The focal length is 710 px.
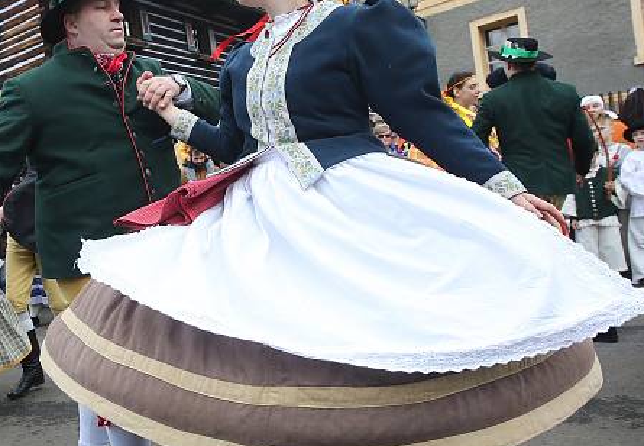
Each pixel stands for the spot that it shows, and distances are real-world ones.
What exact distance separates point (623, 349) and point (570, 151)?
140 cm

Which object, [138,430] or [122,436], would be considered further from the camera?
[122,436]

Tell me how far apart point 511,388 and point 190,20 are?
730 inches

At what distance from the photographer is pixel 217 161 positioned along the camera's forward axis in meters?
2.64

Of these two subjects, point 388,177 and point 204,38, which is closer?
point 388,177

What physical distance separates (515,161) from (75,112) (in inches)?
129

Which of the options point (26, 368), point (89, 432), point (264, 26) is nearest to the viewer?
point (264, 26)

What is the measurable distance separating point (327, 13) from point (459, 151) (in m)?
0.59

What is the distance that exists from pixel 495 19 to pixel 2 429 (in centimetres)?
1417

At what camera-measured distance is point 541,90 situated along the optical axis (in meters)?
5.09

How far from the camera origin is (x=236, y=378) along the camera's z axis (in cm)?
155

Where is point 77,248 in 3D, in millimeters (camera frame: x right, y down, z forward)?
(-985, 101, 2749)

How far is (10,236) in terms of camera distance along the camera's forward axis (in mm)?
4894

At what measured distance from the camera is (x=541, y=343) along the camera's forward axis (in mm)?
1494

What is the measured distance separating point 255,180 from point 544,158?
350cm

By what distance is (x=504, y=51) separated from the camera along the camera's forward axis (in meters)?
5.04

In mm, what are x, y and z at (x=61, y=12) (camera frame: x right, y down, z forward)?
(-1067, -863, 2830)

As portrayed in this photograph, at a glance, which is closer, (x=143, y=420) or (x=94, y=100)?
(x=143, y=420)

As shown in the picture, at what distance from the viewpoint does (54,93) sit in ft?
8.93

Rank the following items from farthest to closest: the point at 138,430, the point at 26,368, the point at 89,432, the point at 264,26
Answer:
the point at 26,368 → the point at 89,432 → the point at 264,26 → the point at 138,430

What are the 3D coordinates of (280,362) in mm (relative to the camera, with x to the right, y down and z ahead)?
(-94, 309, 1547)

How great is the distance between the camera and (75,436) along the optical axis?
376 cm

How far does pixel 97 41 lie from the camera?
2853 mm
